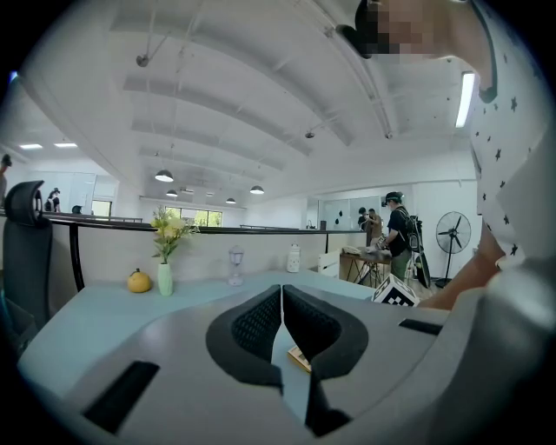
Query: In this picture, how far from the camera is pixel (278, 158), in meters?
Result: Estimated at 4.719 m.
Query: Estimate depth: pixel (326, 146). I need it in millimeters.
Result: That's 3725 mm.
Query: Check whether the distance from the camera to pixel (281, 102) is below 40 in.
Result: Nope.
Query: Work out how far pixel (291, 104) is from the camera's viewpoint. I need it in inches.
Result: 91.8 in.
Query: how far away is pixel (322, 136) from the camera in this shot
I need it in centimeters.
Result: Pixel (322, 136) sits about 330.3 cm away.
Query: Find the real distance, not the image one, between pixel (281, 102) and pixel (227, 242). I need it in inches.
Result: They're about 125.4 in apart.
